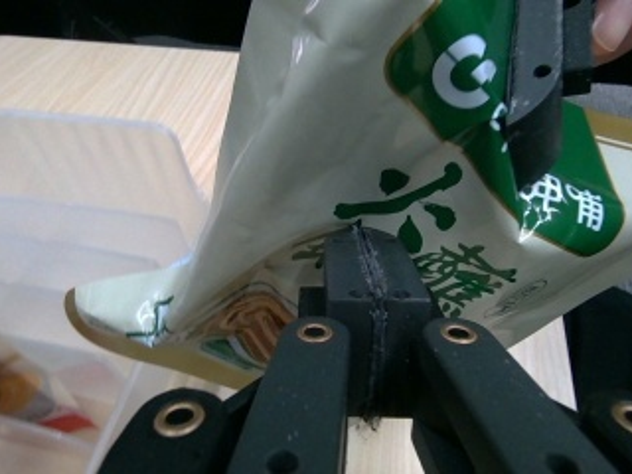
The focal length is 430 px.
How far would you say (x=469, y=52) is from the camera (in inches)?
3.76

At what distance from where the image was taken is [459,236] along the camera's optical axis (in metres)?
0.120

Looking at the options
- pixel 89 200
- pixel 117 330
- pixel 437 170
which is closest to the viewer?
pixel 437 170

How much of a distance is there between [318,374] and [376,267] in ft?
0.108

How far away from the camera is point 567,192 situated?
0.119m

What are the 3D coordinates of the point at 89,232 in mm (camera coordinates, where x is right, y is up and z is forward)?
(-149, 3, 284)

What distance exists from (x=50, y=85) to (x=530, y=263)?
477mm

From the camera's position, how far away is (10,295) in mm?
268

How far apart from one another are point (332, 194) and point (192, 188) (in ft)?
0.501

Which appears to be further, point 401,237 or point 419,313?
point 401,237

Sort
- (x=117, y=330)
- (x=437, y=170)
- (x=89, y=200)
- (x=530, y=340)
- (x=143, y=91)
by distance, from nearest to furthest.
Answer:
(x=437, y=170)
(x=117, y=330)
(x=530, y=340)
(x=89, y=200)
(x=143, y=91)

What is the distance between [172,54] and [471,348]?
480 mm

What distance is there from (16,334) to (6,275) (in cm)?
4.6

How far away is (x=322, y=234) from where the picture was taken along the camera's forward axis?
111 mm

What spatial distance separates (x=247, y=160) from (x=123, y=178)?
0.600 feet

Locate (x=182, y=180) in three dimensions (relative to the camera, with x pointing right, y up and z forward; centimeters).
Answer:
(-7.6, 3.2, 24.6)

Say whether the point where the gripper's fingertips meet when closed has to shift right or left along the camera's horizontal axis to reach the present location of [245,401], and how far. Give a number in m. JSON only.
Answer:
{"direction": "left", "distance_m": 0.022}

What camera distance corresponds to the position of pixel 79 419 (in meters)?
0.203

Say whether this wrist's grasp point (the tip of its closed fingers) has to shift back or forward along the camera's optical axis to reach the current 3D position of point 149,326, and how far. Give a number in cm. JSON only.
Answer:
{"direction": "forward", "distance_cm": 2.7}

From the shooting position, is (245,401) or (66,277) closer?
(245,401)

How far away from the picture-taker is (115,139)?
0.240 metres

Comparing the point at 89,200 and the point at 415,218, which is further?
the point at 89,200

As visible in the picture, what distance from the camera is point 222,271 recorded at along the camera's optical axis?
117mm

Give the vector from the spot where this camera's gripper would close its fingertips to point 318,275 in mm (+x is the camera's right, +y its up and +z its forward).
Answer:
(-10, -3, 7)

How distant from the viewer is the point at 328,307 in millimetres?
80

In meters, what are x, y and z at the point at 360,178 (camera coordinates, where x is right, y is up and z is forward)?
(0.012, 0.016, 0.115)

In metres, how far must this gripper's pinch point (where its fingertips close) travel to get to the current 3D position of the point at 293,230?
0.021
